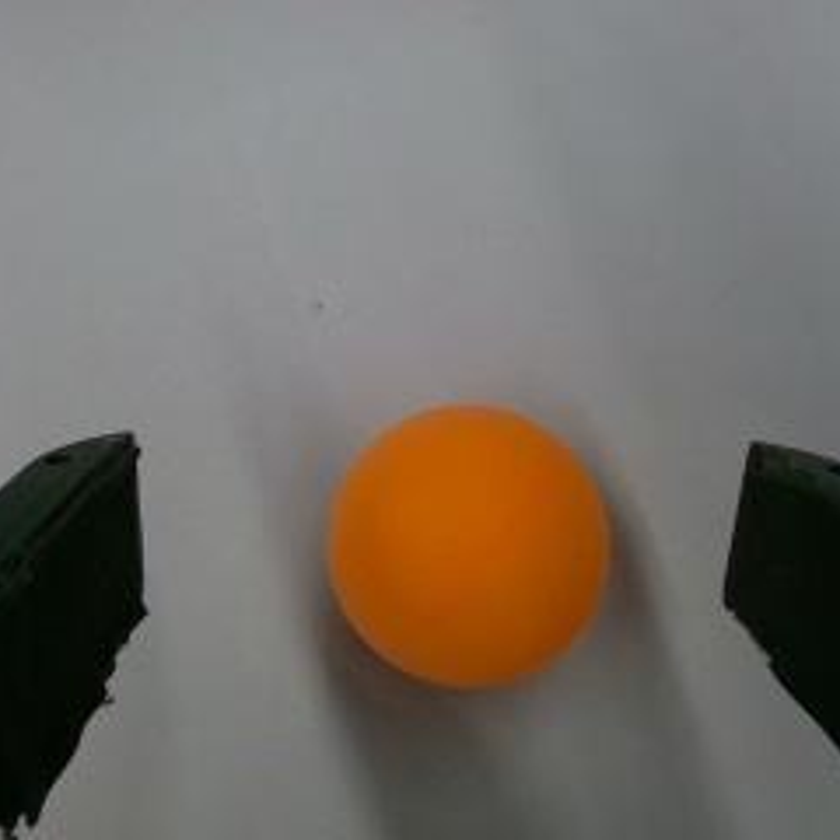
Prompt: Jaw opening for the small orange ball?
[1] 2 cm
[2] 4 cm
Response: [2] 4 cm

Prompt: What's the camera's distance to the small orange ball?
[1] 15 cm
[2] 10 cm
Response: [2] 10 cm

